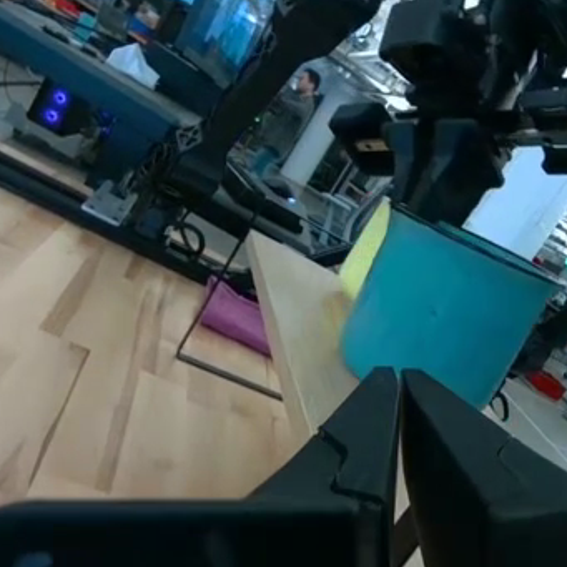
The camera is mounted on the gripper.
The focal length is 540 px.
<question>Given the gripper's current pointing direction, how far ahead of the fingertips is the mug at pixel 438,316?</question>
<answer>about 18.4 cm</answer>
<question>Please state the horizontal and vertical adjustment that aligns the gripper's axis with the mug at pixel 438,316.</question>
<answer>3.8 cm right; 5.9 cm down</answer>
